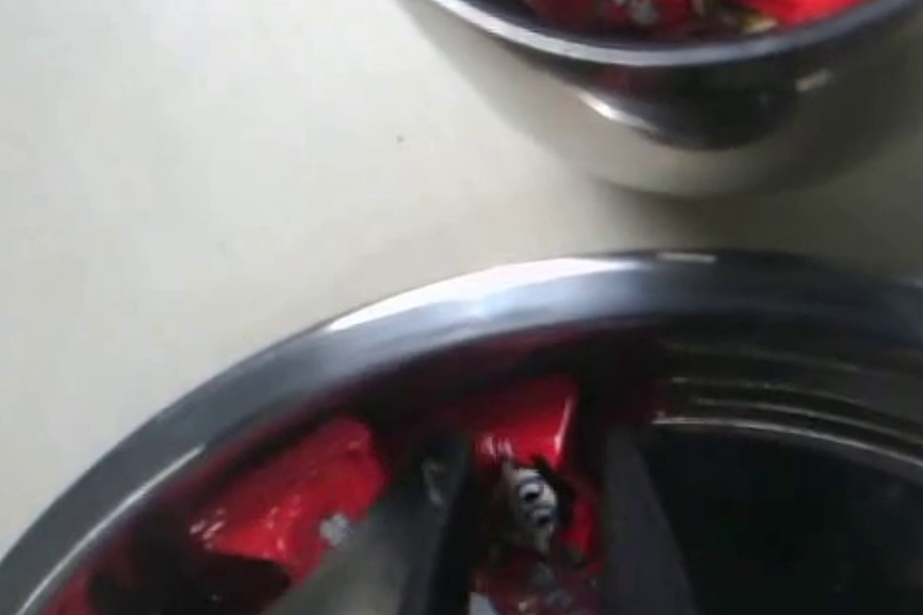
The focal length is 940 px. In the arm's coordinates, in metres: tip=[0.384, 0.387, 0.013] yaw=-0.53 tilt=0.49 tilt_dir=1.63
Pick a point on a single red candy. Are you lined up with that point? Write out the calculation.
Single red candy: pixel (535, 518)
Where the gripper would land: (542, 498)
Error right in the image ≈ 0.001 m
Error up in the image ≈ 0.000 m
Image right, in the arm's axes = (cos(yaw), sin(yaw)) = (cos(-0.53), sin(-0.53)) = (0.863, -0.506)
Image up, in the arm's axes = (-sin(yaw), cos(yaw)) = (0.506, 0.863)
Move = error right · image right + error up · image up = 0.001 · (0.863, -0.506) + 0.000 · (0.506, 0.863) = (0.001, -0.001) m
New position = tip + move = (0.384, 0.387) + (0.001, -0.001) = (0.385, 0.386) m
Length of the move = √(0.001² + (-0.001)²) = 0.001 m
Lined up (within 0.02 m)? 0.001 < 0.02, so yes
